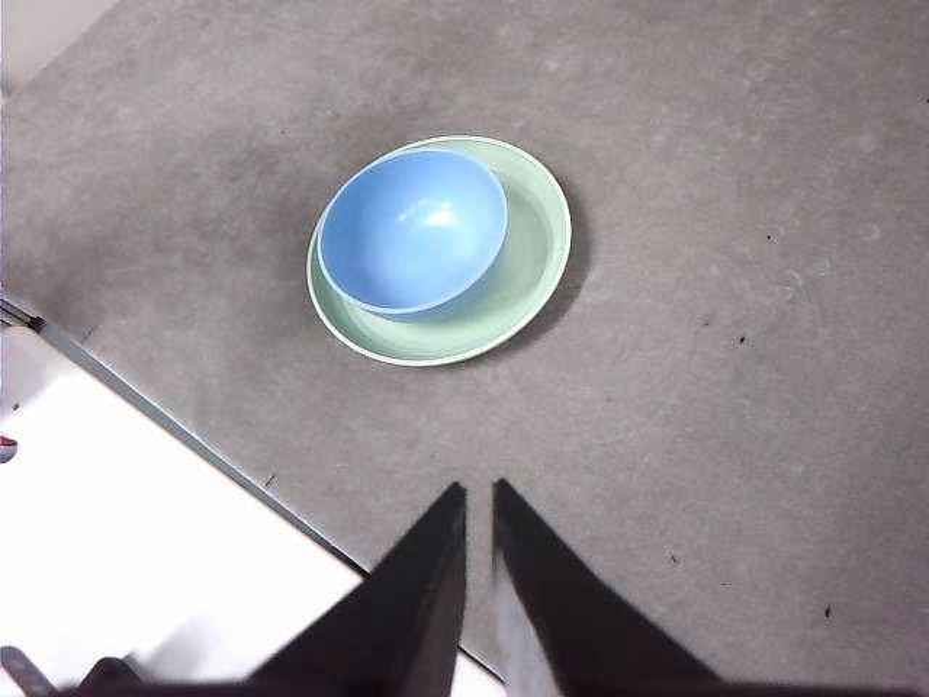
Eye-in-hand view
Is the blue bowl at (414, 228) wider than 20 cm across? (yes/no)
no
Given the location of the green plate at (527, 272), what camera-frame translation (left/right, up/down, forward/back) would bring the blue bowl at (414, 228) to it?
right 8.4 cm, down 3.7 cm and back 3.0 cm
